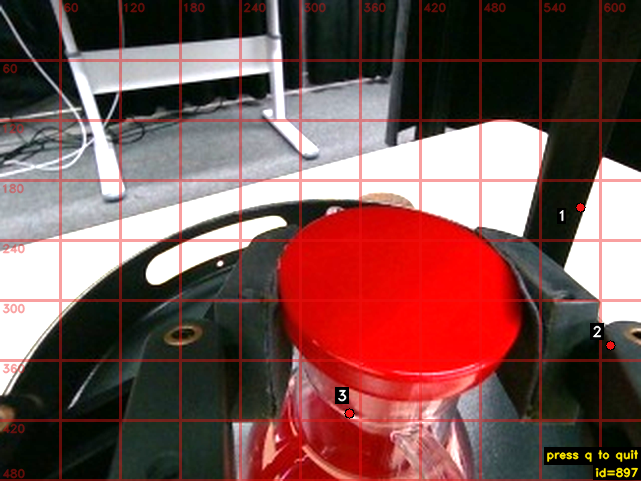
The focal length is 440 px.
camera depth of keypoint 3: 7.7 cm
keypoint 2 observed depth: 6.4 cm
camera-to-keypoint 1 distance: 18.9 cm
